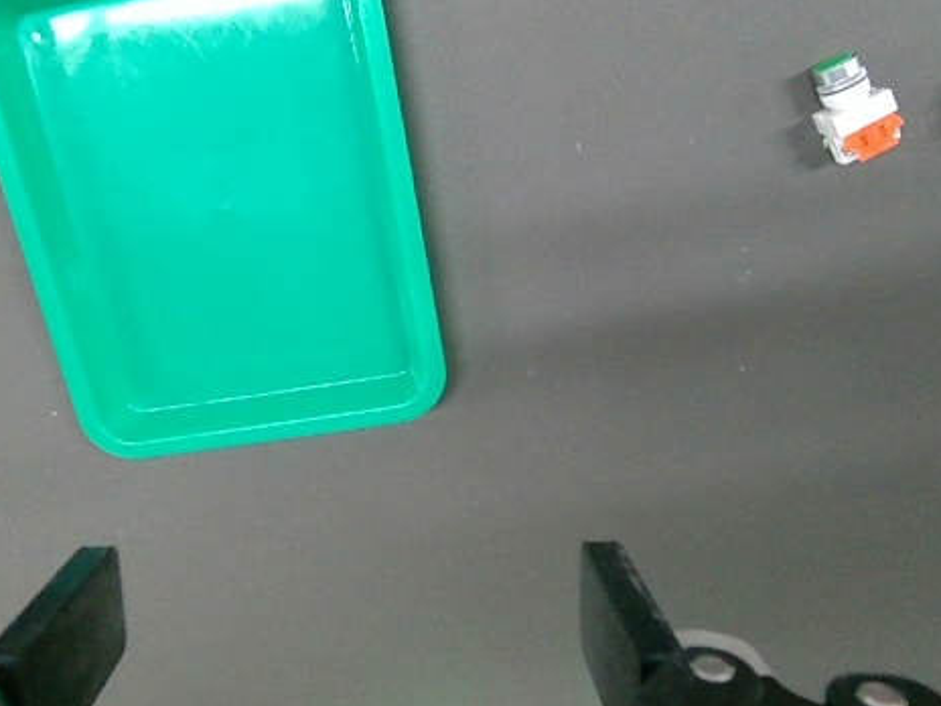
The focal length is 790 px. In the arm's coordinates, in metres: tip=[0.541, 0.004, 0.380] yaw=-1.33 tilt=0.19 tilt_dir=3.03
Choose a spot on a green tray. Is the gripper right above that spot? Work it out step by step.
Green tray: pixel (187, 92)
Where the gripper would land: (423, 248)
Offset right in the picture ≈ -0.154 m
Offset up in the picture ≈ 0.102 m
Picture right, in the arm's axes = (cos(yaw), sin(yaw)) = (cos(-1.33), sin(-1.33)) = (0.238, -0.971)
Picture up, in the arm's axes = (-sin(yaw), cos(yaw)) = (0.971, 0.238)
Move = offset right × picture right + offset up × picture up = -0.154 × (0.238, -0.971) + 0.102 × (0.971, 0.238) = (0.062, 0.174) m
New position = tip + move = (0.541, 0.004) + (0.062, 0.174) = (0.603, 0.178) m
Distance to move = √(0.062² + 0.174²) = 0.185 m
Lined up (within 0.02 m)? 0.185 ≥ 0.02, so no
